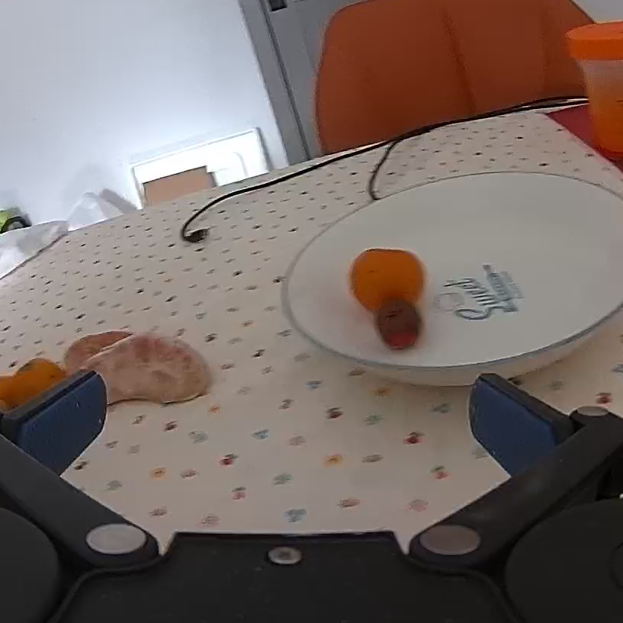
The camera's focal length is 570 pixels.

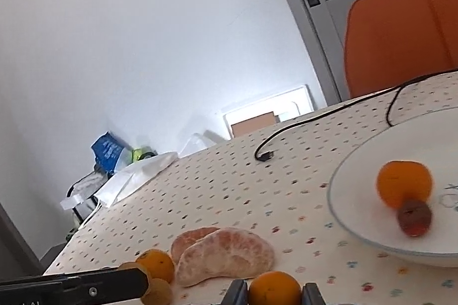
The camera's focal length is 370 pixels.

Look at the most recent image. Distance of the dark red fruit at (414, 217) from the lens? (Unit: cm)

The distance between the lens and the dark red fruit at (414, 217) is 23.9 cm.

